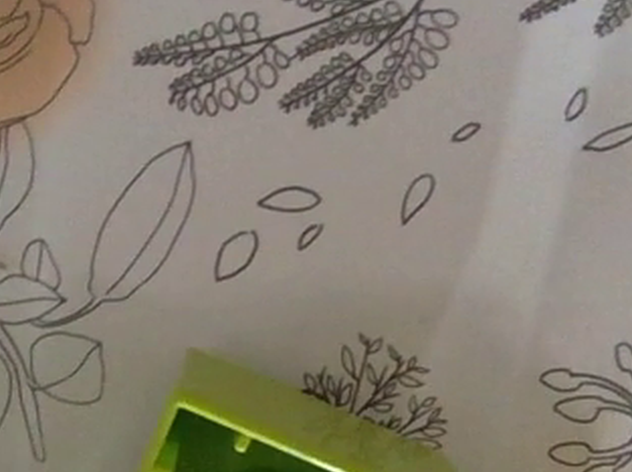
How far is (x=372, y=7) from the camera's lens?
89 millimetres

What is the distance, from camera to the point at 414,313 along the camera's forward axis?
0.302ft

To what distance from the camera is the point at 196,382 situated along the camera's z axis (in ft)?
0.256

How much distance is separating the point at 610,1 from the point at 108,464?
0.077 metres

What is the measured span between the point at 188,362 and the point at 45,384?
0.72 inches

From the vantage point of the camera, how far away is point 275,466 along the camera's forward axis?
3.40 inches

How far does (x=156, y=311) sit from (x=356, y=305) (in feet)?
0.075

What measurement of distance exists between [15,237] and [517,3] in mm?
62

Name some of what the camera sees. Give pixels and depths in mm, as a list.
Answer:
- lime-green brick (324,454): 73 mm

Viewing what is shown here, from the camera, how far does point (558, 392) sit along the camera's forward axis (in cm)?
9.4

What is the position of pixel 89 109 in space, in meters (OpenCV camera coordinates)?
(-0.025, -0.014, 0.087)

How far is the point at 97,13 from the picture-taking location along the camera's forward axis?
0.086 meters

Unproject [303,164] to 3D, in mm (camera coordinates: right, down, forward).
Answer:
(-2, -8, 90)

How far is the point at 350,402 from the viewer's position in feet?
0.302

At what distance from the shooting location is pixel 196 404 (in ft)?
0.237
